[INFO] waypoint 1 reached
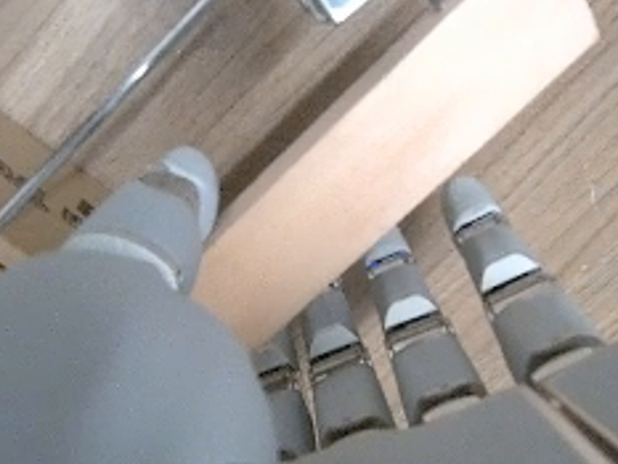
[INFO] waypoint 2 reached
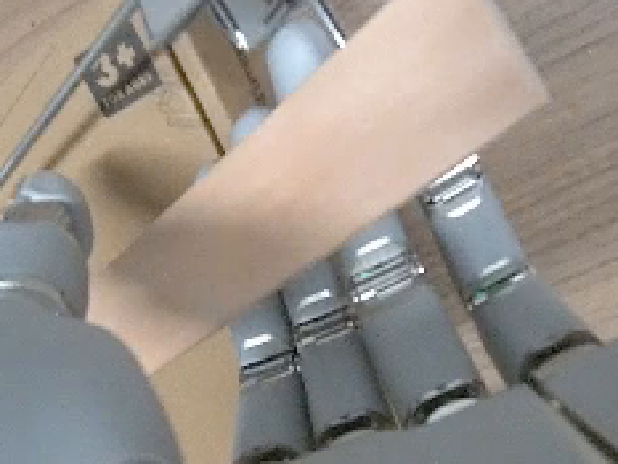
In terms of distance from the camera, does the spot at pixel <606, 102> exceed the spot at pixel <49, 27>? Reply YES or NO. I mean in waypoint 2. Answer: NO
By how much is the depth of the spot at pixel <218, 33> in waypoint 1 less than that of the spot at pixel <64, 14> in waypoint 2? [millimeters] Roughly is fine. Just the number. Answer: 41
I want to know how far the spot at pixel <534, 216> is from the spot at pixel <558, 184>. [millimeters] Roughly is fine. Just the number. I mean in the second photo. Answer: 13
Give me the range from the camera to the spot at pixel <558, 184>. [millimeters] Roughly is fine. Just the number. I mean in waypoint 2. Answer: 217
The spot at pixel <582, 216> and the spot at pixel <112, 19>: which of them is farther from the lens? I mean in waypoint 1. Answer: spot at pixel <582, 216>
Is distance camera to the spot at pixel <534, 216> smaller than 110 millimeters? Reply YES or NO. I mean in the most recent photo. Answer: NO
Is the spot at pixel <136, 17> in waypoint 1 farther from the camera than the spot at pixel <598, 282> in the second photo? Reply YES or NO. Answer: NO
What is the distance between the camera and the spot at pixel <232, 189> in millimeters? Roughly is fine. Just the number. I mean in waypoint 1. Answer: 212
